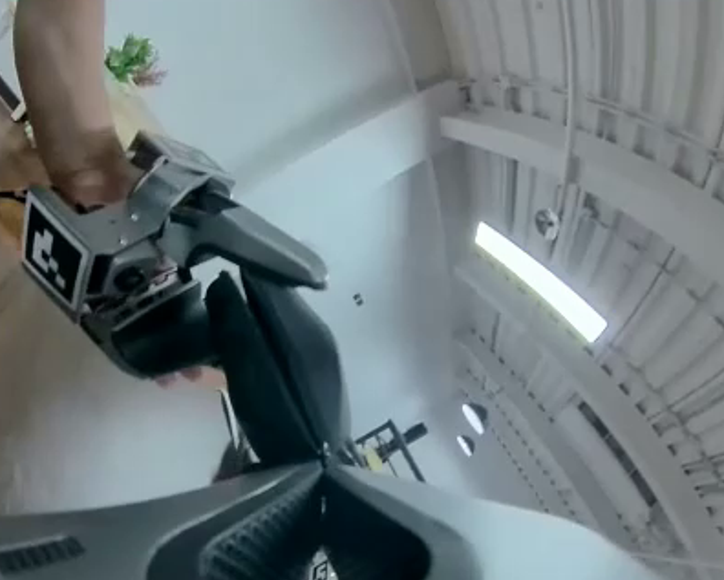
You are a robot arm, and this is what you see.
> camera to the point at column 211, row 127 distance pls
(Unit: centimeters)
The point at column 211, row 127 sits 170.1 cm from the camera.
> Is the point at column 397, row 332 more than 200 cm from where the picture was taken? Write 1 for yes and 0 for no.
1
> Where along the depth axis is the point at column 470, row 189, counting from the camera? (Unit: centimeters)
The point at column 470, row 189 lies at roughly 292.9 cm from the camera.
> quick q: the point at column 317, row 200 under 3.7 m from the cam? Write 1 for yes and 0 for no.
1
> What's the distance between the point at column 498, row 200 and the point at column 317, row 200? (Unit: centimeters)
The actual distance between the point at column 498, row 200 and the point at column 317, row 200 is close to 177.7 cm.
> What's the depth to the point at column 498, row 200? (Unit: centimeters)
Seen from the camera, the point at column 498, row 200 lies at a depth of 262.2 cm.
